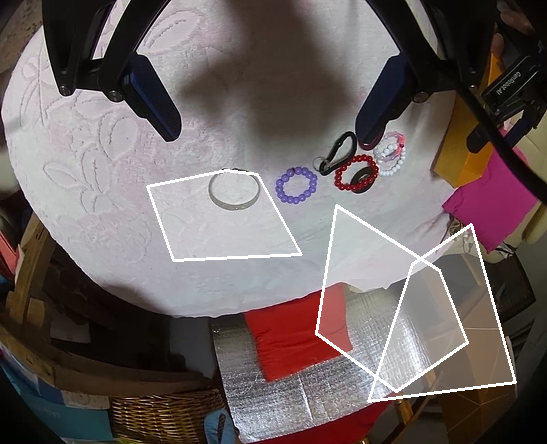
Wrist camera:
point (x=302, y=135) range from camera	22 centimetres.
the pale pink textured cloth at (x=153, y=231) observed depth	27 centimetres.
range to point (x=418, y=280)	84 centimetres.
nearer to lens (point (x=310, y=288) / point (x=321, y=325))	Point (x=310, y=288).
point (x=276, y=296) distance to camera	57 centimetres.
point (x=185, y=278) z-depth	37 centimetres.
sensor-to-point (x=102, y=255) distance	27 centimetres.
